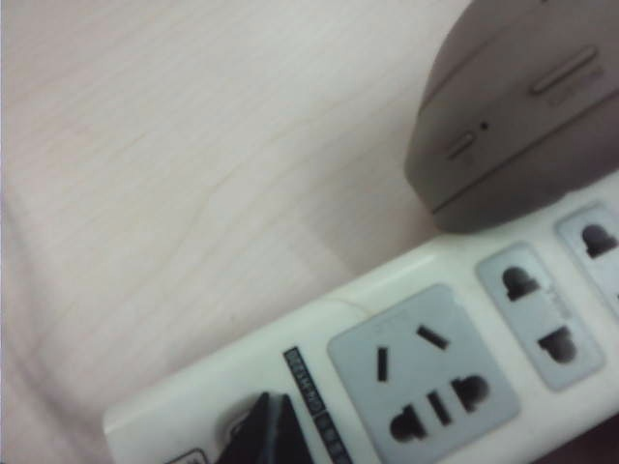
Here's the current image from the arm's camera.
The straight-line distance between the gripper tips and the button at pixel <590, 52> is 87 mm.
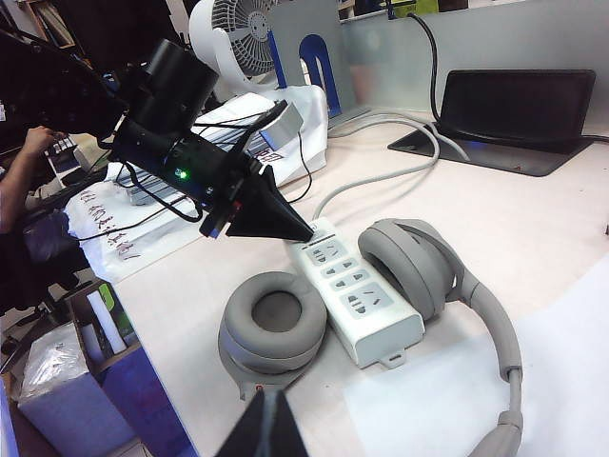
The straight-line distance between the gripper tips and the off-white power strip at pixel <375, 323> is 227 mm.
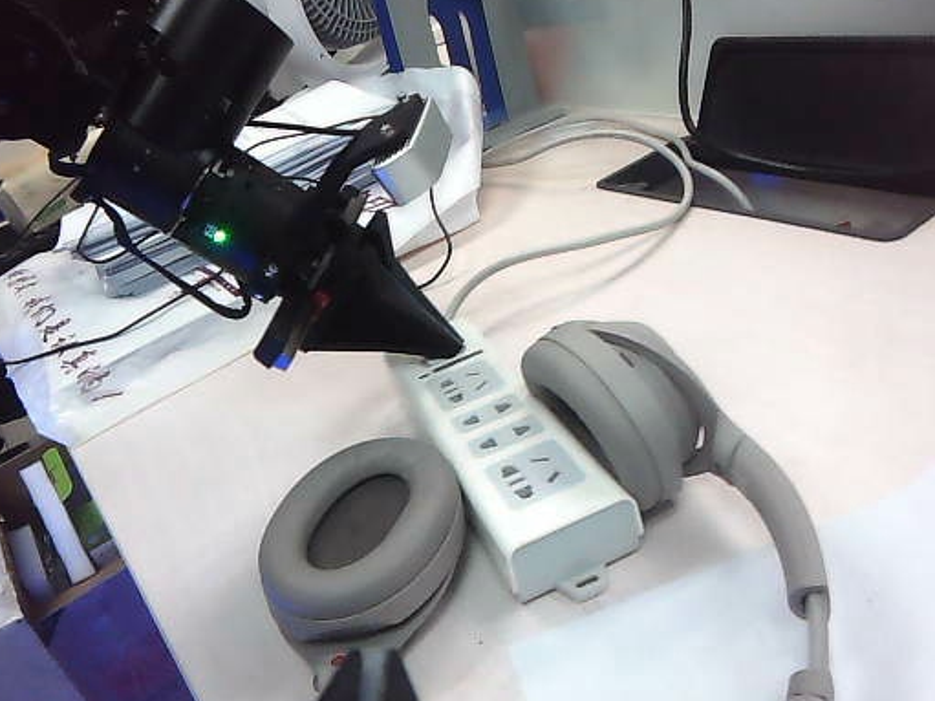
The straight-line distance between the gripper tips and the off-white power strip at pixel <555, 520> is 231 mm.
